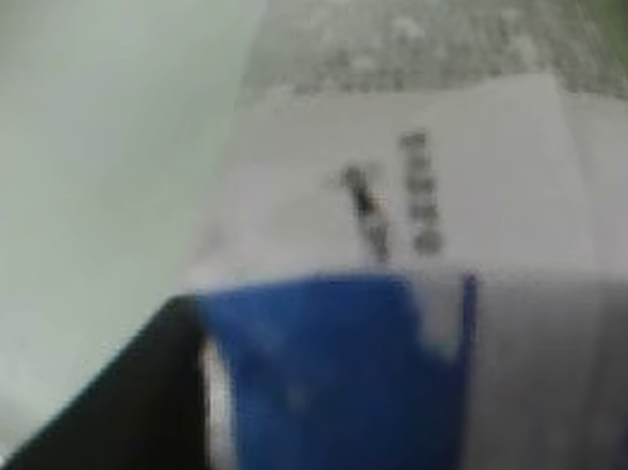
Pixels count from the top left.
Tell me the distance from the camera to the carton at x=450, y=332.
approx. 84 mm
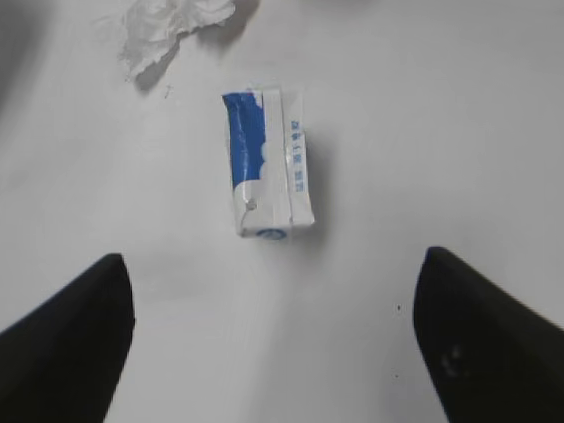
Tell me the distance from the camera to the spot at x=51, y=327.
approx. 87 mm
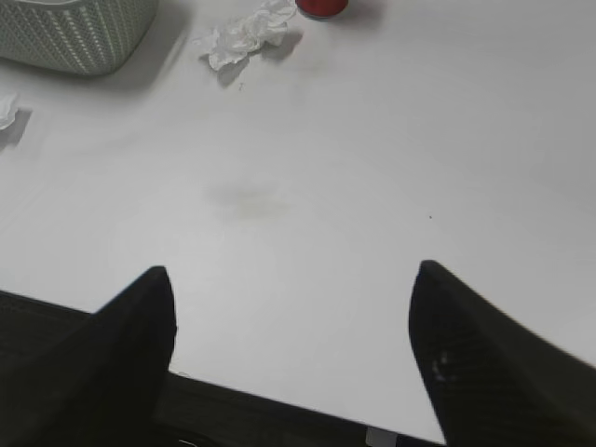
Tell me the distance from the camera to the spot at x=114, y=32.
approx. 370 mm
